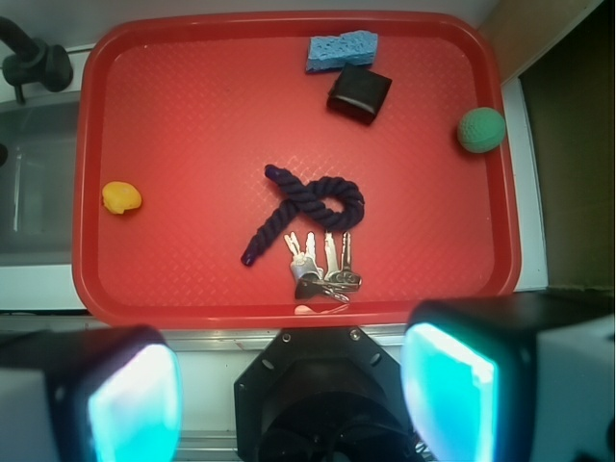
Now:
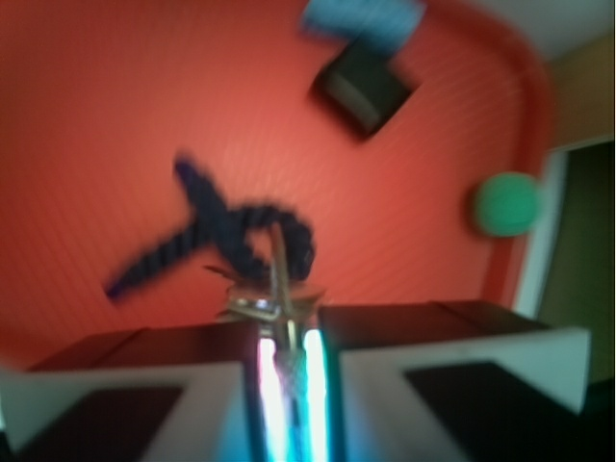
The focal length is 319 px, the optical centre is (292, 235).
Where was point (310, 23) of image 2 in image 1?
[313, 66]
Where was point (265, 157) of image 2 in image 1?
[312, 155]
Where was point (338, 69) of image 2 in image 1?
[340, 87]
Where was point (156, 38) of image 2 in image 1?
[226, 107]
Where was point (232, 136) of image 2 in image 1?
[289, 149]
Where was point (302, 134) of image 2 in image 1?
[330, 133]
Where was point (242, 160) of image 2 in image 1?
[299, 161]
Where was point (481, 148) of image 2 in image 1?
[451, 102]
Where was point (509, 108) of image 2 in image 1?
[462, 68]
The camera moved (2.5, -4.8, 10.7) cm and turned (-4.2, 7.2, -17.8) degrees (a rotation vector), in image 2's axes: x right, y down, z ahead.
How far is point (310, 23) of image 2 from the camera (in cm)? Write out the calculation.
Match in image 1: (313, 66)
Lens distortion: too large to triangulate
Estimated depth ≈ 19.3 cm
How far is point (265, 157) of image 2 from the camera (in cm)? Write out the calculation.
Match in image 1: (312, 155)
Lens distortion: small
Corrected for the turn = (312, 155) rotated by (4.2, -7.2, 17.8) degrees = (300, 134)
Parallax in x = 300 - 265 = 35 px
Pixels from centre = 300 - 292 = 8 px
Depth = (focal length · move right - pixels from centre · move ahead) / parallax = (319 · 2.5 - 8 · 10.7) / 35 = (797.5 - 85.6) / 35 = 711.9 / 35 = 20.3 cm
